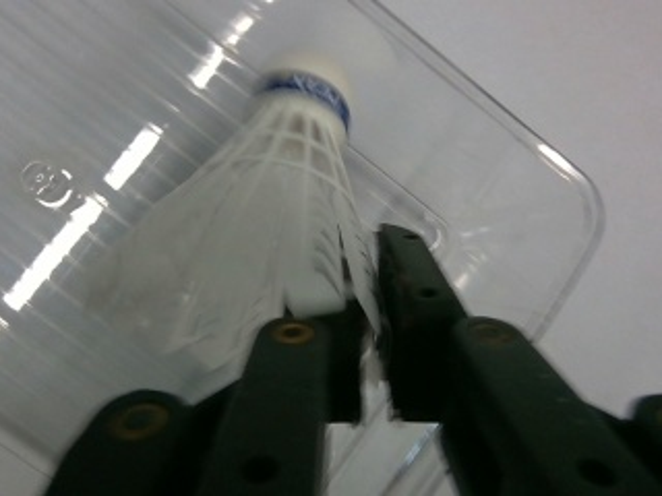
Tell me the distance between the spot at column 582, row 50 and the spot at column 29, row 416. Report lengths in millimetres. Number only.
249
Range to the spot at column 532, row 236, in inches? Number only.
7.0
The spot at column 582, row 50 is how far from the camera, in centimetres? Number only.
18.5
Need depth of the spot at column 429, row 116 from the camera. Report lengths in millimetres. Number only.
173
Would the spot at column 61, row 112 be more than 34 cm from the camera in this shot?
Nope
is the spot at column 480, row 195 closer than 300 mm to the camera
Yep
